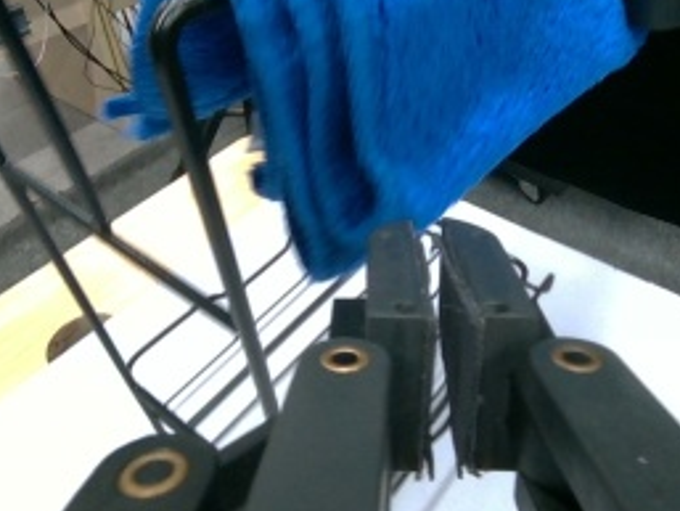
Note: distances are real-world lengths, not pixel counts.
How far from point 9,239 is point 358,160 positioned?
140.5 centimetres

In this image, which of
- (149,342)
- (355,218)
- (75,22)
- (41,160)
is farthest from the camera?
(41,160)

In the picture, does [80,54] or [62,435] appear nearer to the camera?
[62,435]

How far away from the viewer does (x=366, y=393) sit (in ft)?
0.203

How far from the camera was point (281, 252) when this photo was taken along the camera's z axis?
416 millimetres

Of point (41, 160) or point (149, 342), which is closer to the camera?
point (149, 342)

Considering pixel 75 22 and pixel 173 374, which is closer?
pixel 173 374

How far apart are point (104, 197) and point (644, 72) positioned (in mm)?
1222

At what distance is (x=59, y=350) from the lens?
0.384 m

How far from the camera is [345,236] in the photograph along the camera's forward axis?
0.129 metres

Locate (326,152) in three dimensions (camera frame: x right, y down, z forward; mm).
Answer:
(-3, -21, 116)

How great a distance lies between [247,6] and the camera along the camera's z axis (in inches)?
3.53

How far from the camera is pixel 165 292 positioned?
394 millimetres

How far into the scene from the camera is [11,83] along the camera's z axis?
1.800 m

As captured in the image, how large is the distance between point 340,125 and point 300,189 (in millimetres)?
15

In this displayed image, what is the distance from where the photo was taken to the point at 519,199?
1.321 metres

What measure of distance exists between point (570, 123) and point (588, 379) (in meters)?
1.244

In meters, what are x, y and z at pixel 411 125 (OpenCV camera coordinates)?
(0.016, -0.028, 0.124)

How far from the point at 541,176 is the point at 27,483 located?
1.255m

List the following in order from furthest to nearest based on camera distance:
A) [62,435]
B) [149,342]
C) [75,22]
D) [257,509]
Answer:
[75,22]
[149,342]
[62,435]
[257,509]

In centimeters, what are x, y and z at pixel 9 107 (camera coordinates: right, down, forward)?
(-96.5, -43.5, 170.6)

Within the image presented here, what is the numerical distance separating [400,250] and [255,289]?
311 mm

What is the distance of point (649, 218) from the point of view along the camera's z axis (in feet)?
4.118
